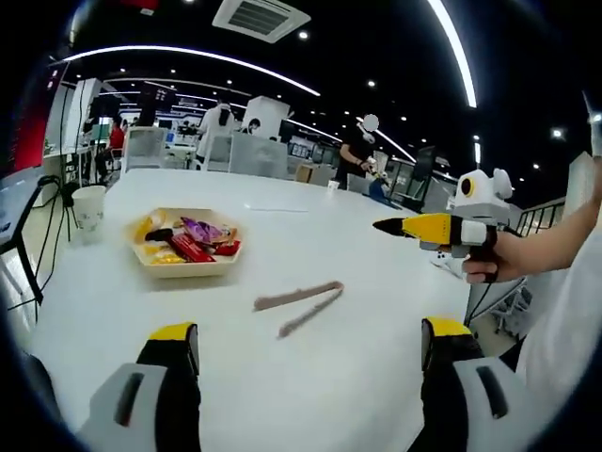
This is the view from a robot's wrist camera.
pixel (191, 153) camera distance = 221.1 cm
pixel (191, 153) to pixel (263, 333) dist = 277.4 cm
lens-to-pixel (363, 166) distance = 179.1 cm
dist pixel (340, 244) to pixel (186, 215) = 35.5 cm
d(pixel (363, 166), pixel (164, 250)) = 185.3 cm
